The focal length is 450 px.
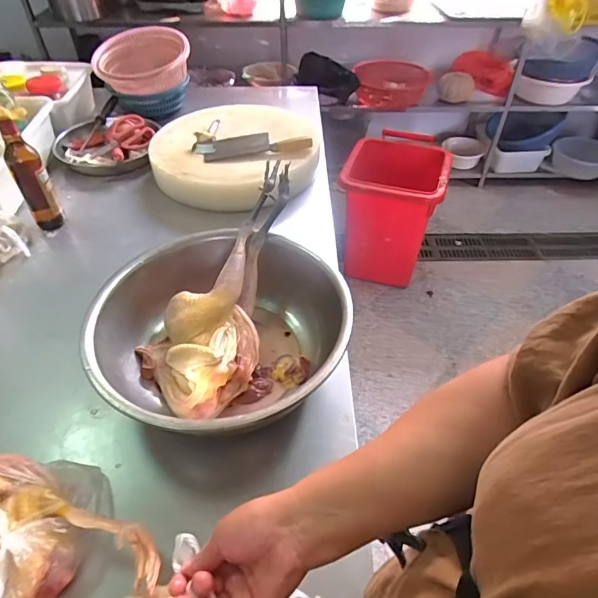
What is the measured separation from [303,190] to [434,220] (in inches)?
53.63

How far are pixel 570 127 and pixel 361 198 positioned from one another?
1197 mm

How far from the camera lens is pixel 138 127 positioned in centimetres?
126.8

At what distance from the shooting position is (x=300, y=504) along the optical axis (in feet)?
1.150

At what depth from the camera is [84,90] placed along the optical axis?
4.535ft

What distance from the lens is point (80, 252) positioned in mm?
993

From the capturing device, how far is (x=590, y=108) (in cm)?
197.4

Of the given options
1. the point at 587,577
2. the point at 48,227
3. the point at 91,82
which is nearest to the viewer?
the point at 587,577

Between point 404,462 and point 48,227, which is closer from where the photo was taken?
point 404,462

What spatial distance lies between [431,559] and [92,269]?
87.2cm

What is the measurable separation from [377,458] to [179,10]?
2.431m

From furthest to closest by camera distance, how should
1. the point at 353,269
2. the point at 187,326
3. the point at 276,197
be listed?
the point at 353,269
the point at 276,197
the point at 187,326

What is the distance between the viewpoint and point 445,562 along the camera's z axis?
30.3 cm

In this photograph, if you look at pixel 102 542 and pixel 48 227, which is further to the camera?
pixel 48 227

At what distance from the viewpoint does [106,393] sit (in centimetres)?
55.0

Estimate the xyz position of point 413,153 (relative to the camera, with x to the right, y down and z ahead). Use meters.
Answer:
(0.435, -0.557, 1.697)

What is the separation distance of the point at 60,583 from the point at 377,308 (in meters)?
1.527

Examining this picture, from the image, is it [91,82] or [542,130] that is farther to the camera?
[542,130]

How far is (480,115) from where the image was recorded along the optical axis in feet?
7.084

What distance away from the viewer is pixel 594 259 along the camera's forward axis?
1980 mm

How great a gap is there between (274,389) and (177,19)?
2.144 meters

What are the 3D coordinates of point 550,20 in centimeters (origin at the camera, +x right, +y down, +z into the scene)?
(87.9, -97.5, 155.7)

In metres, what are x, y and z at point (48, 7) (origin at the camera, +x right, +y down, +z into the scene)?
(-1.222, -1.418, 2.169)
